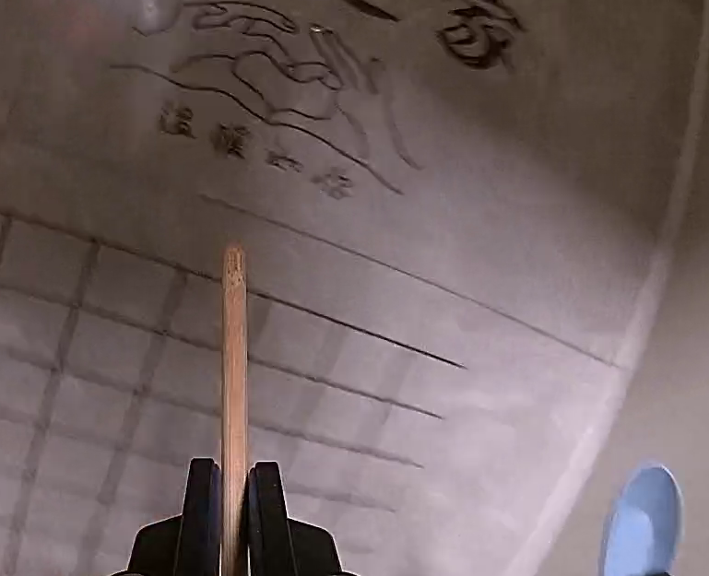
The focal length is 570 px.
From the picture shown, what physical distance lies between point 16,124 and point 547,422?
1.115 ft

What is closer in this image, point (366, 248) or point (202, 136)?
point (202, 136)

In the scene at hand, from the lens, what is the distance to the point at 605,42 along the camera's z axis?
0.31 metres

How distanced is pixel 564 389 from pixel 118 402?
268 millimetres

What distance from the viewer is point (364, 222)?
0.881ft

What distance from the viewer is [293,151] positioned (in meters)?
0.25

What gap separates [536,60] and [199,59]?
185 millimetres

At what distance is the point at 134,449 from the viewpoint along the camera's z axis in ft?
0.80

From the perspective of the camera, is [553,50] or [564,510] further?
[564,510]

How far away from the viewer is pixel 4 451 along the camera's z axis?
21.9 centimetres

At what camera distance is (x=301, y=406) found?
274mm

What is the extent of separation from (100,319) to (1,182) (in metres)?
0.07

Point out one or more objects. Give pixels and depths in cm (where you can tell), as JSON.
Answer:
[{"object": "thin wooden chopstick", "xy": [233, 367]}, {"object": "blue spoon", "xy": [639, 533], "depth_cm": 16.2}]

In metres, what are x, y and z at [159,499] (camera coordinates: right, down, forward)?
(-0.094, 0.106, 0.255)

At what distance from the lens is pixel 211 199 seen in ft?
0.78

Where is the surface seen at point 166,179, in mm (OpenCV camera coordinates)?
(-78, -47, 229)

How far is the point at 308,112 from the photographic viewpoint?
24.8 cm

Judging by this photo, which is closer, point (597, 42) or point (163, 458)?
point (163, 458)
